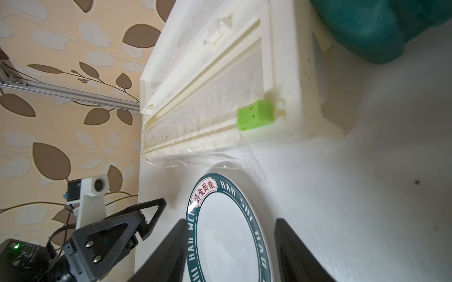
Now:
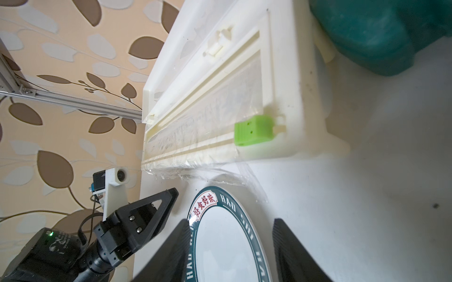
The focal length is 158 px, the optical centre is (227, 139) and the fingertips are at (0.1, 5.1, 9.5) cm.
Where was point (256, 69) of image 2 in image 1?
[256, 57]
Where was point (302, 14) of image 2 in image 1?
[301, 3]
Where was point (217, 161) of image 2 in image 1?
[219, 147]
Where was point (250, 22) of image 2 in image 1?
[251, 10]
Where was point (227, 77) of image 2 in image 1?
[228, 65]
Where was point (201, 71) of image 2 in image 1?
[201, 60]
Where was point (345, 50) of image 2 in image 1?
[341, 39]
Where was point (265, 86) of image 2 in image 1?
[266, 73]
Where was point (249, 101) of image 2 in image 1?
[250, 88]
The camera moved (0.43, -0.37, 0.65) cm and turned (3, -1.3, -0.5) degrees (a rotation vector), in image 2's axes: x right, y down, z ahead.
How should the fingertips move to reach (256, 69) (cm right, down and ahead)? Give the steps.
In image 1: (256, 57)
Lens distortion: small
Corrected for the turn = (256, 57) rotated by (-3, 1.3, 0.5) degrees = (260, 67)
Shift in x = 260 - 256 = 4 px, too small to triangulate
Depth by eye ≈ 10.2 cm
Right of the camera ≈ 1.8 cm
Down from the camera ≈ -4.2 cm
From the fingertips = (right, down, depth) - fingertips = (1.8, -4.2, 10.2) - (0.1, 5.1, 9.5) = (1.7, -9.3, 0.7) cm
Between the fingers? no
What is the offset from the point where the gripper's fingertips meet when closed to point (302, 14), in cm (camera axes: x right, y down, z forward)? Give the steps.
In image 1: (301, 3)
Lens distortion: small
Corrected for the turn = (301, 3) rotated by (-3, 1.3, 0.5) degrees = (303, 16)
Shift in y = 16 - 14 = 2 px, too small to triangulate
Depth by eye ≈ 8.0 cm
Right of the camera ≈ 3.8 cm
Down from the camera ≈ -5.9 cm
From the fingertips = (right, down, depth) - fingertips = (3.8, -5.9, 8.0) - (0.1, 5.1, 9.5) = (3.7, -11.0, -1.5) cm
Between the fingers? no
